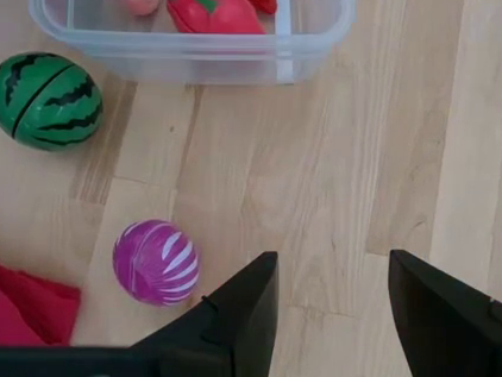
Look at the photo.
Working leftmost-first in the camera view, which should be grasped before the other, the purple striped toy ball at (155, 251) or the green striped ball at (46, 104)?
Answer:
the green striped ball
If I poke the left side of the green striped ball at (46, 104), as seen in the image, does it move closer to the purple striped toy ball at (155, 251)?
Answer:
yes
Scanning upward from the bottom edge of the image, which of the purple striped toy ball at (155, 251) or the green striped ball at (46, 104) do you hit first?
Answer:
the purple striped toy ball
